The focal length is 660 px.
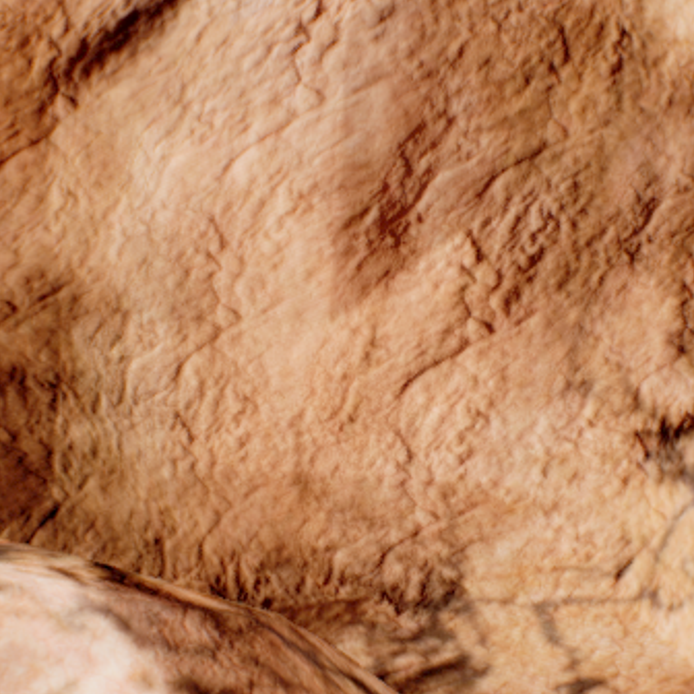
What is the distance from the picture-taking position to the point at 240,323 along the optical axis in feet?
9.20

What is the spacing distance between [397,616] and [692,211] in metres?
2.29

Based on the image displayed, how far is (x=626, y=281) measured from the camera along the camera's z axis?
9.41 feet

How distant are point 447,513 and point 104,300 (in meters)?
1.72

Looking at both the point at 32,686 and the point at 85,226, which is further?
the point at 85,226

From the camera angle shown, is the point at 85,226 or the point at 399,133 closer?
the point at 399,133

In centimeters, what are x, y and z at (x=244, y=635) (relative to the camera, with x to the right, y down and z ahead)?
(-41, 120, 267)

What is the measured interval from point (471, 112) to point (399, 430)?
1303 millimetres

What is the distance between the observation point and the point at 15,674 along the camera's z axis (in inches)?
84.6

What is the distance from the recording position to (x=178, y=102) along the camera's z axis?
2.71 m

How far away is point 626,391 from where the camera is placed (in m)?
2.85

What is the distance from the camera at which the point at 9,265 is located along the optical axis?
9.56ft

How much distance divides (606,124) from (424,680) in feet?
8.84

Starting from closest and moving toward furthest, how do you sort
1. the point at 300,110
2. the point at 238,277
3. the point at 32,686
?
the point at 32,686, the point at 300,110, the point at 238,277

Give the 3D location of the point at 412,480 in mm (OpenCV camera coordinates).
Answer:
(283, 573, 2741)

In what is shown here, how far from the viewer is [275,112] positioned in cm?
260

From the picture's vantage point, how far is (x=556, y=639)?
2.85 meters

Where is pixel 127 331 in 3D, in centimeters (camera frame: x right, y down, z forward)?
(-93, -5, 291)

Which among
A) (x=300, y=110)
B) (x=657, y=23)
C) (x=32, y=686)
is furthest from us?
(x=657, y=23)

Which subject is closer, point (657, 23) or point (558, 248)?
point (558, 248)

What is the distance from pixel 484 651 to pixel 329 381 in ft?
4.82

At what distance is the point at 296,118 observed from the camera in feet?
8.50

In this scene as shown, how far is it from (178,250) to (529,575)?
6.67 feet
